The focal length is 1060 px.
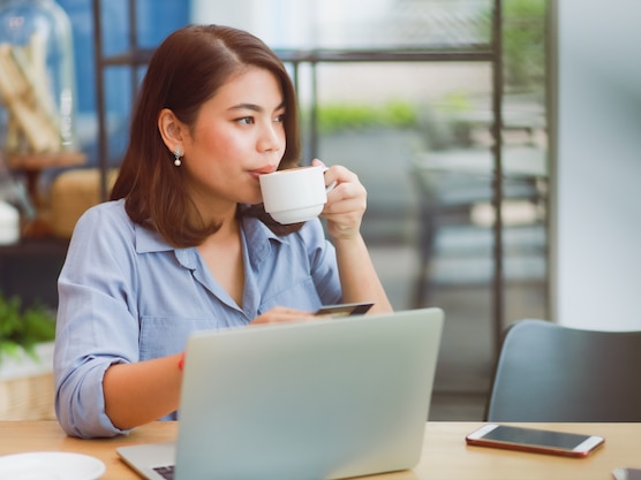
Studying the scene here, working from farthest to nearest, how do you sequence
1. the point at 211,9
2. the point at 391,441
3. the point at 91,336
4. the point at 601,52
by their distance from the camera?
the point at 211,9, the point at 601,52, the point at 91,336, the point at 391,441

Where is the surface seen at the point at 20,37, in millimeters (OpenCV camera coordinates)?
(-923, -623, 3245)

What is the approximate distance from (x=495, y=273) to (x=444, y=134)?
2.69 ft

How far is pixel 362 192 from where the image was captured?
5.75ft

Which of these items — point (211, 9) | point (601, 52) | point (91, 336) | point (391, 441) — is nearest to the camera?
point (391, 441)

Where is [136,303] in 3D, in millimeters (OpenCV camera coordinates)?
(-293, 101, 1683)

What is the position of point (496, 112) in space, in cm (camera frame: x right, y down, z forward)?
(53, -39, 321)

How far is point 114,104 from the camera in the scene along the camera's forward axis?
12.0 feet

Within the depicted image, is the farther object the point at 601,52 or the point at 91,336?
the point at 601,52

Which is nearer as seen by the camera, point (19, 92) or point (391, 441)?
point (391, 441)

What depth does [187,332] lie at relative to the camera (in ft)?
5.62

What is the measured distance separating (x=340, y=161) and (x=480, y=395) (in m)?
1.01

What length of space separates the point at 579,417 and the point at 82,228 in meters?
0.91

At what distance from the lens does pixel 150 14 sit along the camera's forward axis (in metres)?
3.82

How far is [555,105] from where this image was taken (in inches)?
124

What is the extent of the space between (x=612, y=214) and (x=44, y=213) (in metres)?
1.75

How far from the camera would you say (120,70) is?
3631 mm

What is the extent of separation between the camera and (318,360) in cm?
114

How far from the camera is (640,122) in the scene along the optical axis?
10.2ft

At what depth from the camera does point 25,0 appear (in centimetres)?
329

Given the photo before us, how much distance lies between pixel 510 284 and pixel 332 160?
834 millimetres

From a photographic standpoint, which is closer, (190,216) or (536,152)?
(190,216)

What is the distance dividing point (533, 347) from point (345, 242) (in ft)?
1.25
